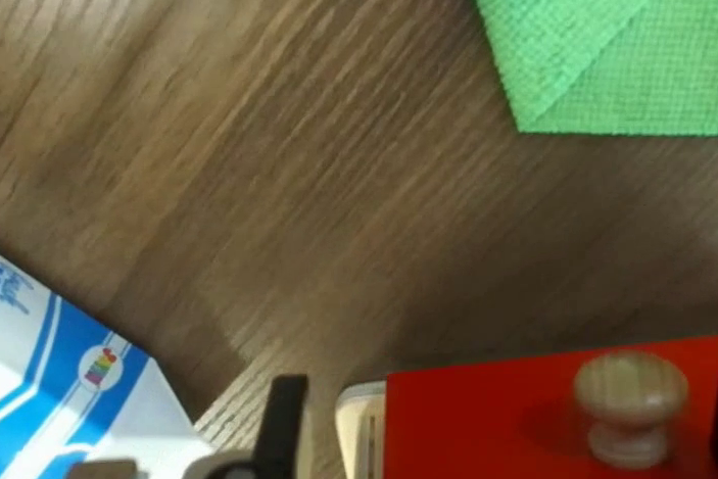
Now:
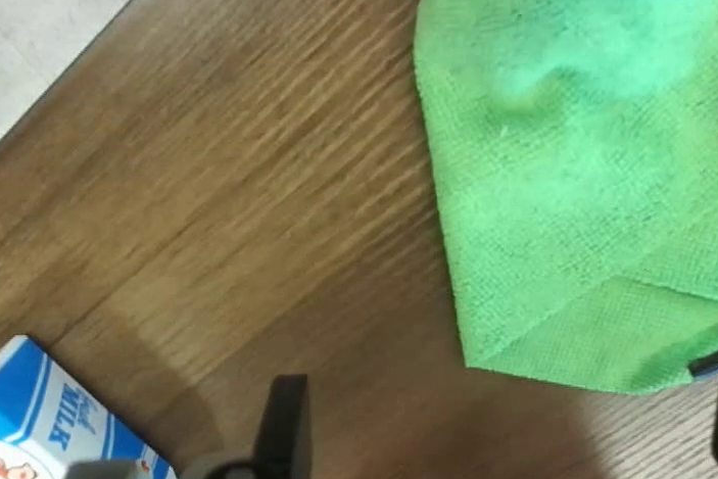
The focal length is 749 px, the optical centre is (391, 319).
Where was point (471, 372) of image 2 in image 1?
[529, 141]
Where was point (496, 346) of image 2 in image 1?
[559, 85]
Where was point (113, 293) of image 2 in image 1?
[18, 118]
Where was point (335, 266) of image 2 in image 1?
[305, 10]
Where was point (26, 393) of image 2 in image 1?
out of view
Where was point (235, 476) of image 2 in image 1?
on the gripper
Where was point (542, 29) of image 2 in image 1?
out of view
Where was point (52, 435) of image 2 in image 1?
out of view
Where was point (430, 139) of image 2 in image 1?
out of view
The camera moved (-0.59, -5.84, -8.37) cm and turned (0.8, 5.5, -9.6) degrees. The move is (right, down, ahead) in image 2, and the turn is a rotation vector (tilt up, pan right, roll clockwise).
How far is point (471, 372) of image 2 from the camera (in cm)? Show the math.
Match in image 1: (529, 141)
Lens distortion: small
Without the rotation = (529, 141) rotated by (-0.8, -5.5, 9.6) degrees = (482, 174)
Parallax in y = 174 - 372 = -198 px
Pixels from centre = 174 - 319 = -145 px
Depth = (focal length × move down - pixels from centre × move ahead) / parallax = (749 × (-5.84) - (-145) × (-8.37)) / (-198) = (-4374.16 - 1213.65) / (-198) = -5587.81 / (-198) = 28.2 cm
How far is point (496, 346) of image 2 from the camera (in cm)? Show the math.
Match in image 1: (559, 85)
Lens distortion: small
Without the rotation = (559, 85) rotated by (-0.8, -5.5, 9.6) degrees = (519, 125)
Parallax in y = 125 - 346 = -221 px
Pixels from centre = 125 - 319 = -194 px
Depth = (focal length × move down - pixels from centre × move ahead) / parallax = (749 × (-5.84) - (-194) × (-8.37)) / (-221) = (-4374.16 - 1623.78) / (-221) = -5997.94 / (-221) = 27.1 cm
